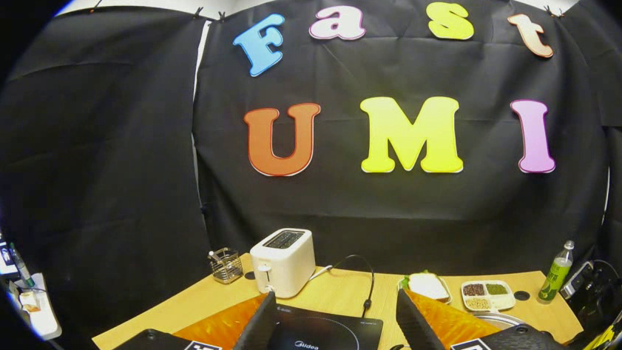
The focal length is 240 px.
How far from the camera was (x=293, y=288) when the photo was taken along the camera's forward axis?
55.4cm

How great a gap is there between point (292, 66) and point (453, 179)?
0.757 meters

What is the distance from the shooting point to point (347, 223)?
0.777 metres

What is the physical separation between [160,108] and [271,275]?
835 millimetres

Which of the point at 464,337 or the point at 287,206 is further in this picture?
the point at 287,206

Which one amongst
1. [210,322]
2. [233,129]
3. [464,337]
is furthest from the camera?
[233,129]

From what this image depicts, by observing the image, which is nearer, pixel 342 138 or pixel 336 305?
pixel 336 305

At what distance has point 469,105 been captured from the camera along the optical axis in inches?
25.08

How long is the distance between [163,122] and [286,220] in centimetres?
68.2

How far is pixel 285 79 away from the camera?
2.818 ft

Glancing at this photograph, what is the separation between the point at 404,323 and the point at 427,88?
0.806 m

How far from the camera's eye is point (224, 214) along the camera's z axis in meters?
0.964

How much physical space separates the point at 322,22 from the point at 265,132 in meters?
0.584

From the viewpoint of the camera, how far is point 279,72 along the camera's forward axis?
867mm

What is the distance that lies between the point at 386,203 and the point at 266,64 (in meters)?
0.786

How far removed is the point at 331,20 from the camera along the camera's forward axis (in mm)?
781

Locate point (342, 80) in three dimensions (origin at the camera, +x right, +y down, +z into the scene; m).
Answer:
(0.102, -0.390, 0.786)

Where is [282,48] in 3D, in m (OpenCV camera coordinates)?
(-0.137, -0.602, 0.857)

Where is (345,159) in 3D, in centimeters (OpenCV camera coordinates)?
(11.6, -6.0, 78.8)

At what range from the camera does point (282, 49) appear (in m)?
0.856

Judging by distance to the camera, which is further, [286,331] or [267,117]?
[267,117]

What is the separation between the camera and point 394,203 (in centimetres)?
72.8

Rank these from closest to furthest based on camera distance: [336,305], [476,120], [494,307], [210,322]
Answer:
[210,322], [494,307], [336,305], [476,120]
